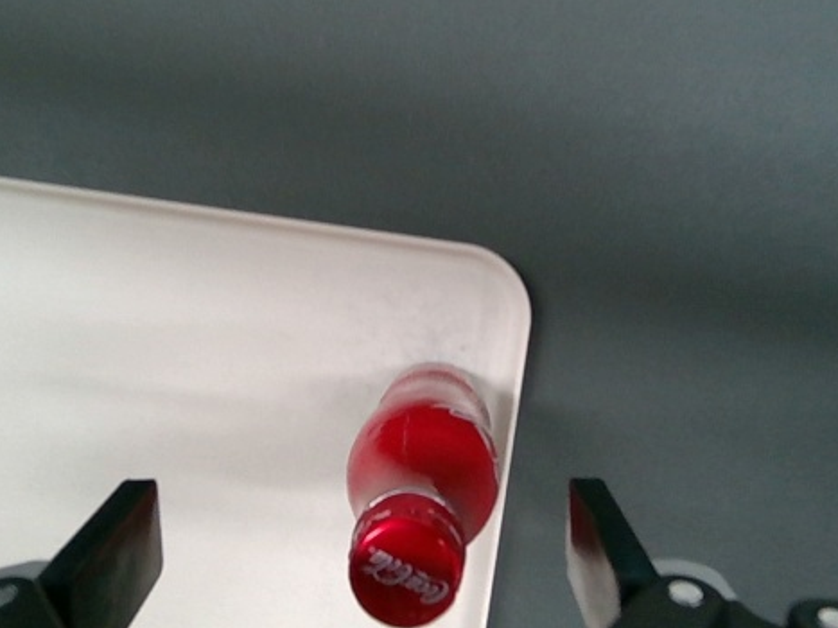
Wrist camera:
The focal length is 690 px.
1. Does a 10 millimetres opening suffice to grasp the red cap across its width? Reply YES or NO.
NO
